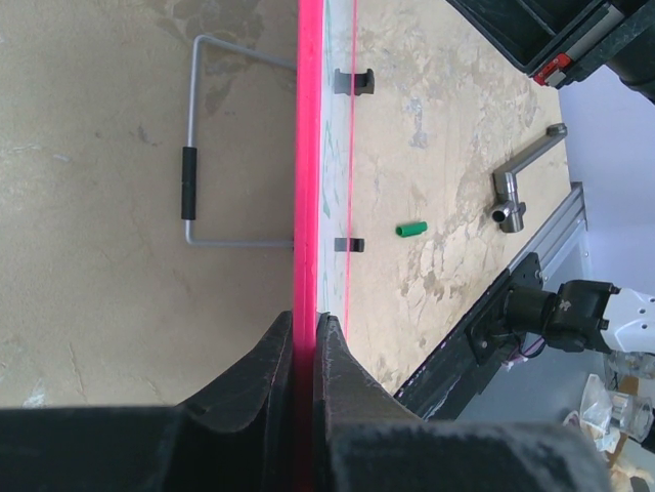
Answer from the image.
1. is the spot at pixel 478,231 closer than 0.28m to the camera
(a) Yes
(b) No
b
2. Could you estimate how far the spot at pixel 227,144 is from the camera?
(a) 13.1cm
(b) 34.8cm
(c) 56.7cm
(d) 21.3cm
b
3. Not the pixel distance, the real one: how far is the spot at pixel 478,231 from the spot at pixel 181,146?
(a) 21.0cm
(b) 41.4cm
b
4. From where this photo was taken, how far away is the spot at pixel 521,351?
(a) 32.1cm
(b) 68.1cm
b
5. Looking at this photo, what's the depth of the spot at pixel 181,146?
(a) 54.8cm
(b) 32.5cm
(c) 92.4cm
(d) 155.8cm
b
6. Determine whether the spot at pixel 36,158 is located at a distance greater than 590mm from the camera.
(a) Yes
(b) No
b
